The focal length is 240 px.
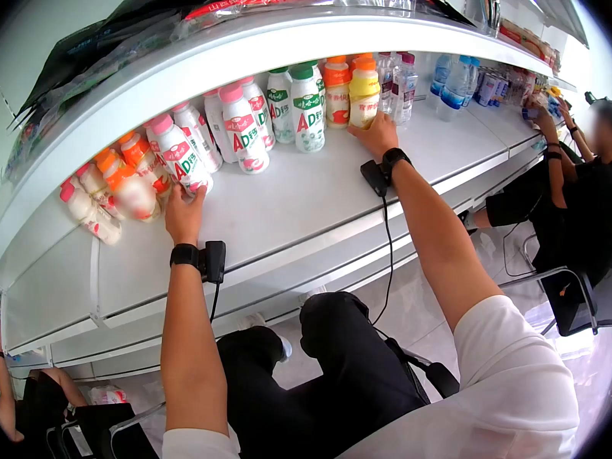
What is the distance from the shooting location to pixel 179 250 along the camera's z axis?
0.339m

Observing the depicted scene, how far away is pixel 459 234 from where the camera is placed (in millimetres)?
263

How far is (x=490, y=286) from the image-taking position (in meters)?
0.205

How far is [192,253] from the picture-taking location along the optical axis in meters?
0.347

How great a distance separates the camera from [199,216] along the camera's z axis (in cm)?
40.7

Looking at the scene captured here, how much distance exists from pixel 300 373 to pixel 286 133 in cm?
94.5

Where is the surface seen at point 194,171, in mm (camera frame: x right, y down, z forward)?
(-217, -113, 413)

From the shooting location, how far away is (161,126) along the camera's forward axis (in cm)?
32.0

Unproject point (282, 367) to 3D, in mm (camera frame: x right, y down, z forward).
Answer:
(-99, 617, 917)

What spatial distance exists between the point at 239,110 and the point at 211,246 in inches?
9.30

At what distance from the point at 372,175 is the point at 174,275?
392 mm

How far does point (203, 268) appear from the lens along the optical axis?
1.168ft

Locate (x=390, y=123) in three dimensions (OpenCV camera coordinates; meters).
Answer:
(0.191, -0.235, 0.464)

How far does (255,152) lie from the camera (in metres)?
0.434

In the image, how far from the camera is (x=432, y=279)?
0.278 meters

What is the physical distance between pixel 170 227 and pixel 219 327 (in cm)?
36.5
